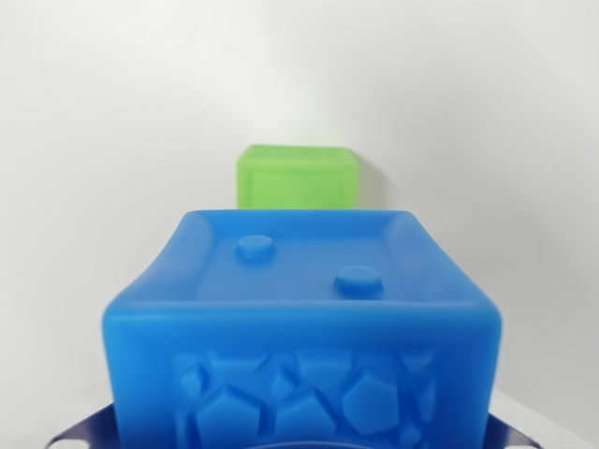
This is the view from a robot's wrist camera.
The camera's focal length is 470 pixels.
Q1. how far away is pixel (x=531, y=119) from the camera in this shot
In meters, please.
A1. 0.251 m.

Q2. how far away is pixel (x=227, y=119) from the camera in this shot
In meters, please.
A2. 0.251 m.

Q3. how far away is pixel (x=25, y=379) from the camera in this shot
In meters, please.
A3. 0.296 m.

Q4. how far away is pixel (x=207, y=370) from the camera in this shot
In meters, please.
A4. 0.069 m.

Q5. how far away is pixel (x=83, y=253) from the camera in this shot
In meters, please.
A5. 0.272 m.

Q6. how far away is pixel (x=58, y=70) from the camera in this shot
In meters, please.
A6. 0.245 m.

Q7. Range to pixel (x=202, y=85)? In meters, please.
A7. 0.246 m.

